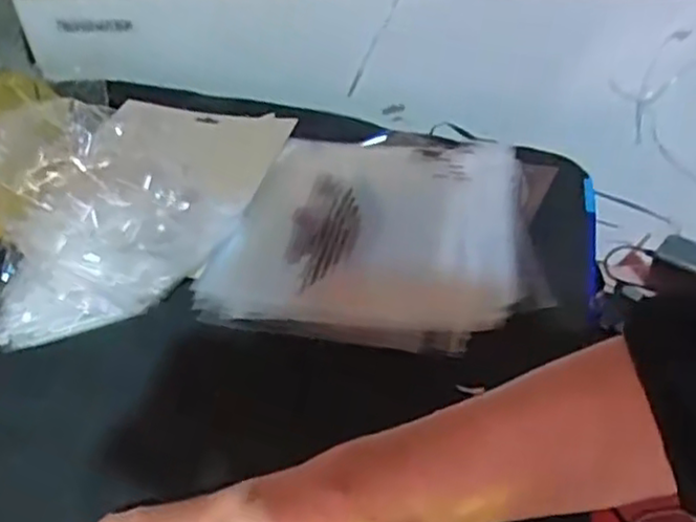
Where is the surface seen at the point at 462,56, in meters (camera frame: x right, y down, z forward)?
(0.127, -0.227, 0.803)

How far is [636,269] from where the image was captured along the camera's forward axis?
0.883 metres

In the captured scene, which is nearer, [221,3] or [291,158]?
[291,158]

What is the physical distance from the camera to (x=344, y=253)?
57.6 centimetres

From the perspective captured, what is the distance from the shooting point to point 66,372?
0.512 meters

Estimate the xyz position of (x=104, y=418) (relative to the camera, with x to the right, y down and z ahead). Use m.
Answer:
(-0.165, 0.107, 0.489)

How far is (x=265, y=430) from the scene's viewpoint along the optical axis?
497mm

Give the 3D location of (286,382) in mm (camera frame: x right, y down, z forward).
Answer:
(-43, 85, 505)

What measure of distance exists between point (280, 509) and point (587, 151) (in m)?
0.677

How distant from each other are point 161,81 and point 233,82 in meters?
0.089

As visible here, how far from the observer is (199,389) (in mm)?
500

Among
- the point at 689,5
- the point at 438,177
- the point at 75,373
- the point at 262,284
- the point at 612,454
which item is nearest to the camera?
the point at 612,454

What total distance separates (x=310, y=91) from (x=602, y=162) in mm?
360

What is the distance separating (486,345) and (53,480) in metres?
0.297

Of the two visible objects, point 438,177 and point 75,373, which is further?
point 438,177

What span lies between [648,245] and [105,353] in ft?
2.306

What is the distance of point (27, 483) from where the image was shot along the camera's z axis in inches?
18.20

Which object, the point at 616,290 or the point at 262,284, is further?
the point at 616,290

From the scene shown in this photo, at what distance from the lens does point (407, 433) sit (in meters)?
0.339

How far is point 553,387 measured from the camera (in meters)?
0.349

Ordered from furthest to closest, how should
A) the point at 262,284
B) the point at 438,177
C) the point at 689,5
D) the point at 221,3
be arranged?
the point at 221,3
the point at 689,5
the point at 438,177
the point at 262,284

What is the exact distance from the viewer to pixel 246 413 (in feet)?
1.637

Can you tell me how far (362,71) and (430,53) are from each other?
81 millimetres
